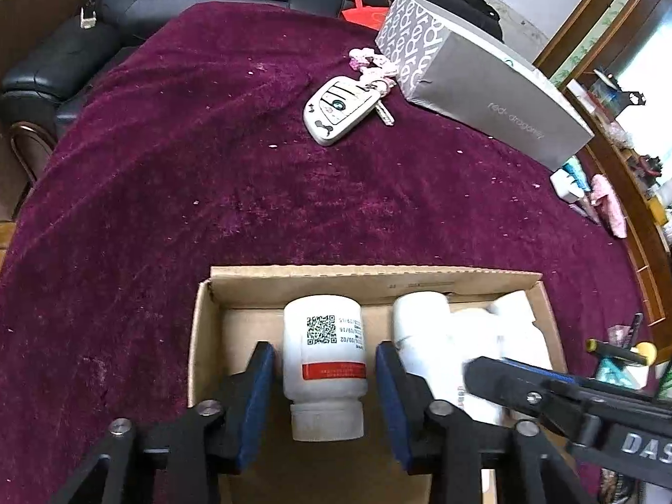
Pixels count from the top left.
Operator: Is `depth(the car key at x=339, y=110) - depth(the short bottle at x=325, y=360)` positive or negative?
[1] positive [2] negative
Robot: [1] positive
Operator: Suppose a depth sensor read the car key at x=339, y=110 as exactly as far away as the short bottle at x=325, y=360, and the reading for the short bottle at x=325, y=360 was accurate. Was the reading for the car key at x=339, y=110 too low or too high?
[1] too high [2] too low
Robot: [2] too low
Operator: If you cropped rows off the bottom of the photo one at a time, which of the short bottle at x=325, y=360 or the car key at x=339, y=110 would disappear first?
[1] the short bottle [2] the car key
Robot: [1] the short bottle
